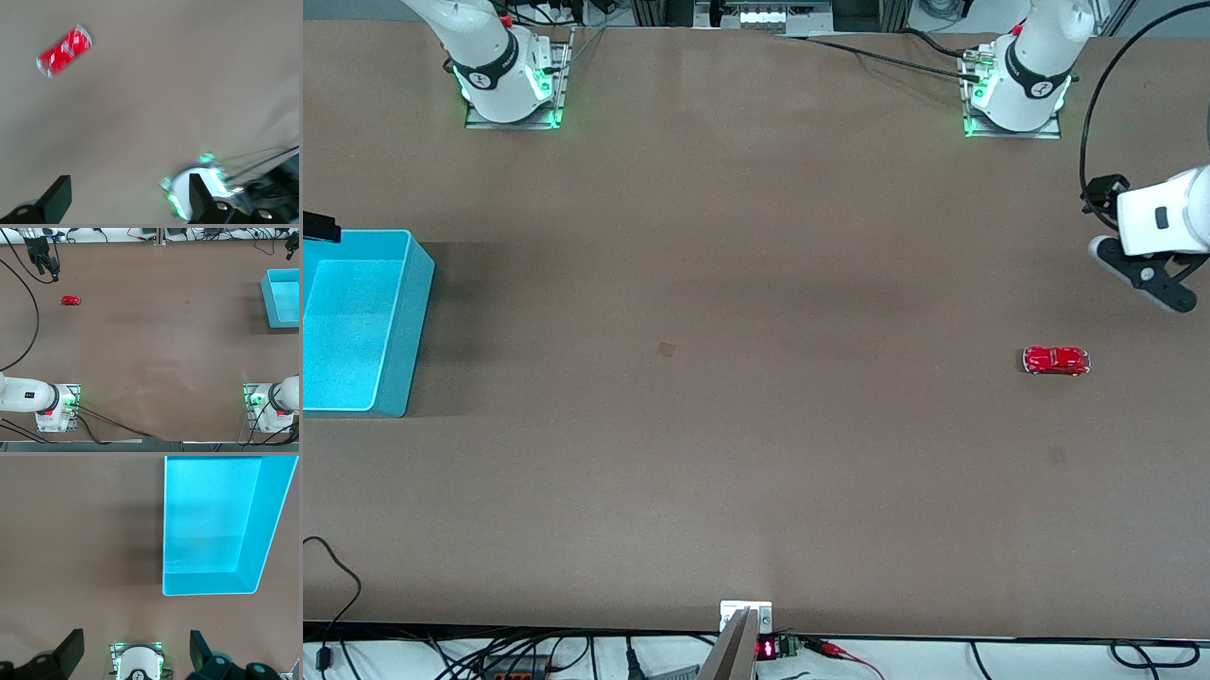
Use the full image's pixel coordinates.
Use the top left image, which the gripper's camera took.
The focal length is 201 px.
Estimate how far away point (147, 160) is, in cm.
58.6
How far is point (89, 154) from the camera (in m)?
0.533
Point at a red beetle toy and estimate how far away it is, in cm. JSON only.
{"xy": [64, 51], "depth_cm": 40.1}
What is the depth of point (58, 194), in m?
0.128
